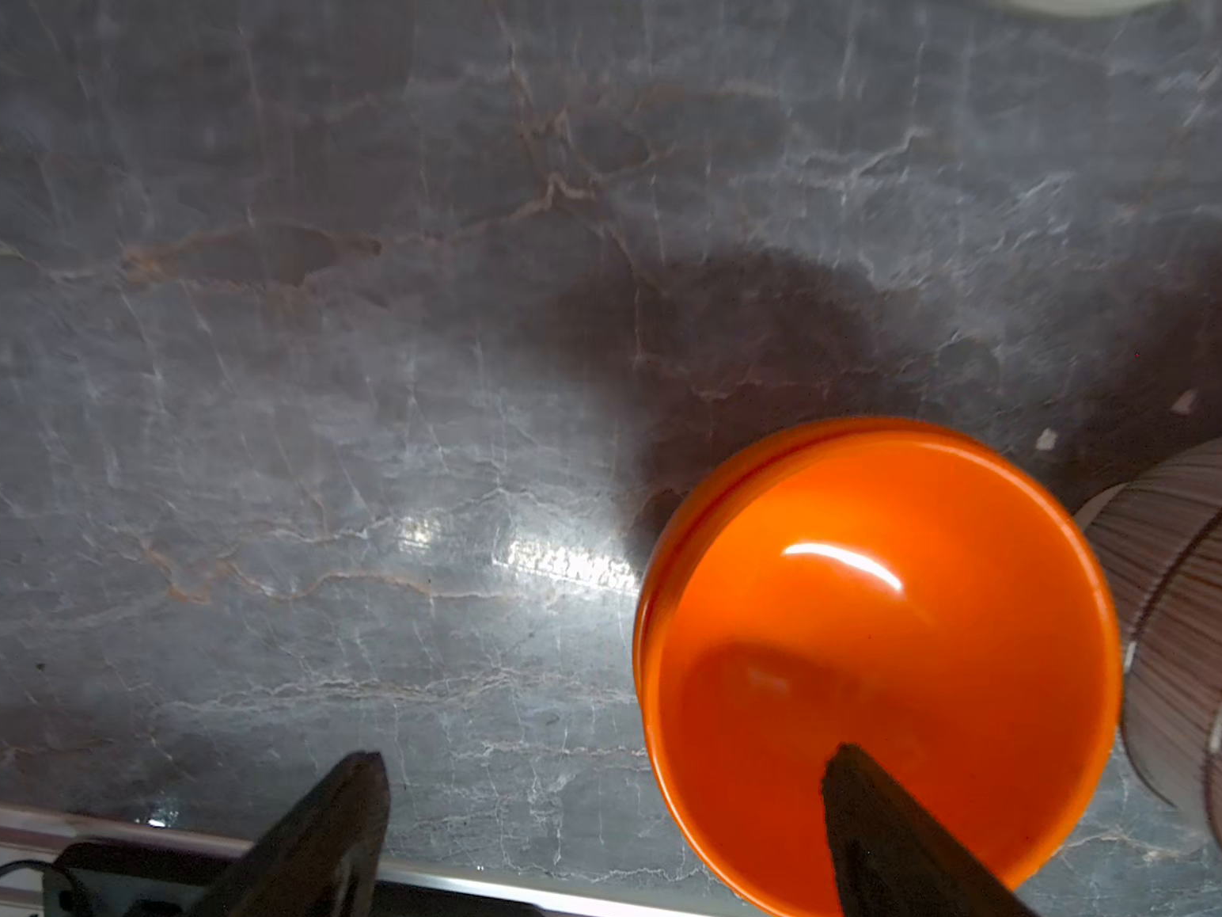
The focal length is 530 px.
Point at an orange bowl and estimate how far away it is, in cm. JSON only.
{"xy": [874, 599], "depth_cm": 16.2}
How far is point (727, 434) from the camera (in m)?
0.18
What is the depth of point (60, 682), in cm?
19.3
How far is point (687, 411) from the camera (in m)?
0.18
